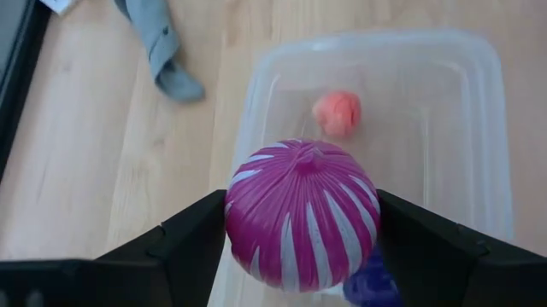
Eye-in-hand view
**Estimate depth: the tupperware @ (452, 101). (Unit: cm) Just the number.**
17.0

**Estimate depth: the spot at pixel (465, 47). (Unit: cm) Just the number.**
17.6

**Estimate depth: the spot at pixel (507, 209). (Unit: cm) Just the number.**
14.7

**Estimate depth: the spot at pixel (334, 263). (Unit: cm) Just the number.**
8.0

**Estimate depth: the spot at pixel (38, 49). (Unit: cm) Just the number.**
32.6

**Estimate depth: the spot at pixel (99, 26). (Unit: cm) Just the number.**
30.3

